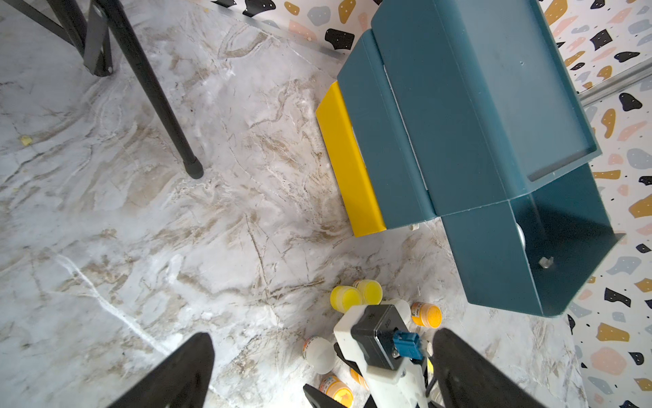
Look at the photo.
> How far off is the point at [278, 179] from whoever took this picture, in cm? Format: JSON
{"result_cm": 33.1}
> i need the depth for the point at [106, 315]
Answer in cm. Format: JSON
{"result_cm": 22.8}
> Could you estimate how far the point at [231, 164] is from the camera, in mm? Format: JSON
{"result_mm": 308}
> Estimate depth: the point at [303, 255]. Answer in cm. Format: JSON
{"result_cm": 32.2}
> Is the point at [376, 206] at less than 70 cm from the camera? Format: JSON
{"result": true}
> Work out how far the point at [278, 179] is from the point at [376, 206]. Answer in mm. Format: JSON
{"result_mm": 143}
